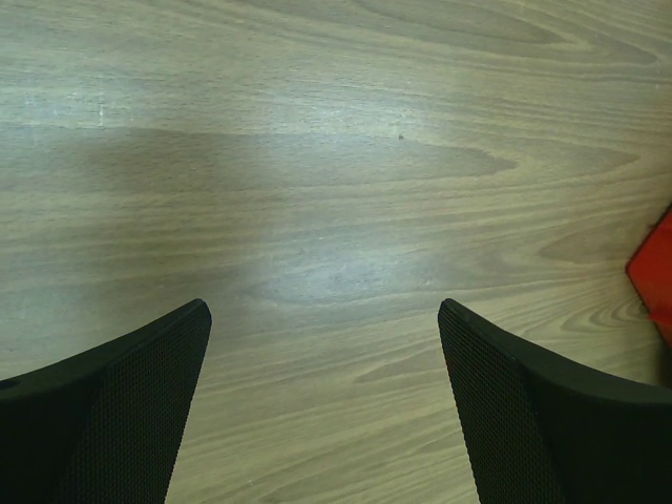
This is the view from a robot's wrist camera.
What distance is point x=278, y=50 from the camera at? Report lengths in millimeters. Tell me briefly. The camera is 193 mm from point x=278, y=50.
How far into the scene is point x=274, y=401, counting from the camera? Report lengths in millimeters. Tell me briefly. Around 237 mm.
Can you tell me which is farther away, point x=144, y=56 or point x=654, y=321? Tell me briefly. My answer is point x=654, y=321.
